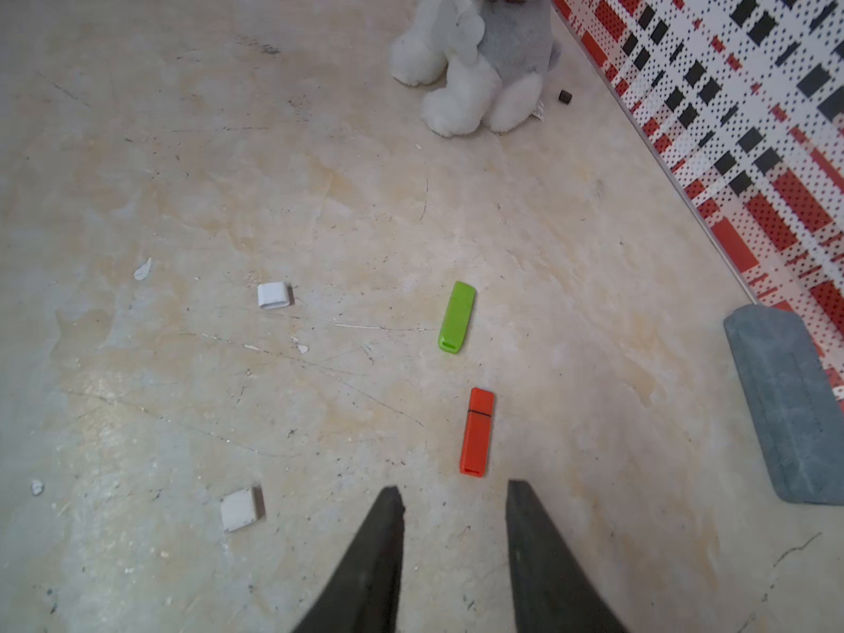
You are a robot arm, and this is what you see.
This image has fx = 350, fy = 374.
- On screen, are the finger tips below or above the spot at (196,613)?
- In the image, the finger tips are above the spot at (196,613).
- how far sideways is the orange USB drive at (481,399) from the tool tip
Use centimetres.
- About 2.1 centimetres right, I think.
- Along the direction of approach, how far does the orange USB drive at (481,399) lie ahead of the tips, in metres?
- 0.145 metres or so.
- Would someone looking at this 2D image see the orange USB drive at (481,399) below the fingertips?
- No.
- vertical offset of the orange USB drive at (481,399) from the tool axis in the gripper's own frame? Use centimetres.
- Move 8.3 centimetres down.
